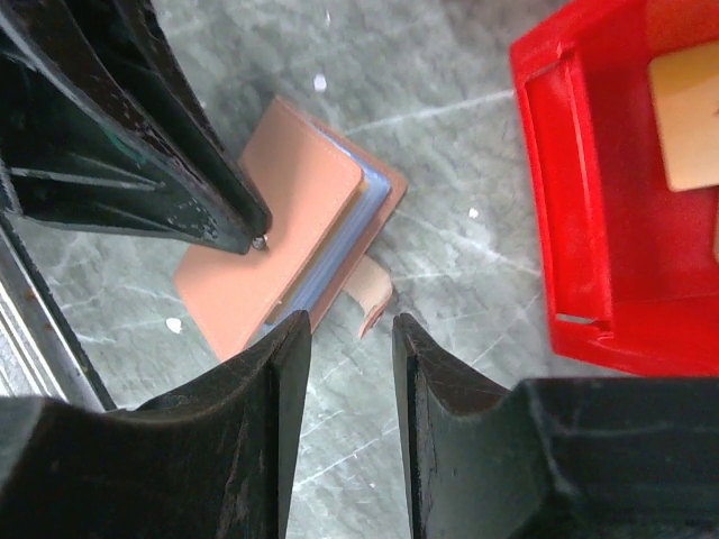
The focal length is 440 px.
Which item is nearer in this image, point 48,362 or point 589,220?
point 589,220

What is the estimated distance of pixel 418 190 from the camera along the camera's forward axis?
0.686 ft

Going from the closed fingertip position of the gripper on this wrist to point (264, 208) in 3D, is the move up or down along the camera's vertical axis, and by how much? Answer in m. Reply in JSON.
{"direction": "up", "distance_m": 0.041}

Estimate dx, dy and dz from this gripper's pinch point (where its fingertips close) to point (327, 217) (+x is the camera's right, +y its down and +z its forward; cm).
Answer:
(-1.3, -3.6, 2.4)

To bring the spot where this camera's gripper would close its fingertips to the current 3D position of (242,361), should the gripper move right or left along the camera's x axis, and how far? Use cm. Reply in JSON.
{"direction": "left", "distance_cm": 2.6}

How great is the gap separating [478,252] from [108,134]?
154mm

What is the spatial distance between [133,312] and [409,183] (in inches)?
7.31

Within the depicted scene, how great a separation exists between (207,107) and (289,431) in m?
0.187

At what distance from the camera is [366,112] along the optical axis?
0.694 feet

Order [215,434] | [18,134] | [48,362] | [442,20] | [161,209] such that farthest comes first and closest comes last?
1. [48,362]
2. [442,20]
3. [161,209]
4. [18,134]
5. [215,434]

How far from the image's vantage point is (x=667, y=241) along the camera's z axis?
0.180 meters

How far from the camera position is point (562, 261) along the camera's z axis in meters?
0.162

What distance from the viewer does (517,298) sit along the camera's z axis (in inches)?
7.96

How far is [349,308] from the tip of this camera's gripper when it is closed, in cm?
7.7

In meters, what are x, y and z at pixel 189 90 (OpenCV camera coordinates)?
(-0.064, -0.063, 0.158)

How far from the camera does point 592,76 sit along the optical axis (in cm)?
17.6

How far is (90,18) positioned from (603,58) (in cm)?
17.7

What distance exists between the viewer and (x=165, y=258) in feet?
0.838

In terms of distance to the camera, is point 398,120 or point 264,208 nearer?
point 264,208

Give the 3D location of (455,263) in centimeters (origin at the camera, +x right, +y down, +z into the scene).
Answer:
(4.1, -0.1, 20.8)

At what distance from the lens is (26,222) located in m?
0.284

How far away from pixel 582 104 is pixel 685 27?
0.159ft

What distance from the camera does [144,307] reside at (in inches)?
10.42

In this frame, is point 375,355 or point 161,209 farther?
point 375,355

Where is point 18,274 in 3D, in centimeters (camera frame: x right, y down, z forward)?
(-23.8, 0.6, 29.8)

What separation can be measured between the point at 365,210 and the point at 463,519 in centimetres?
14.8

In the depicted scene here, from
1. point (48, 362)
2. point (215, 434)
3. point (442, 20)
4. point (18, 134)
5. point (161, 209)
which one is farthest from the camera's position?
point (48, 362)
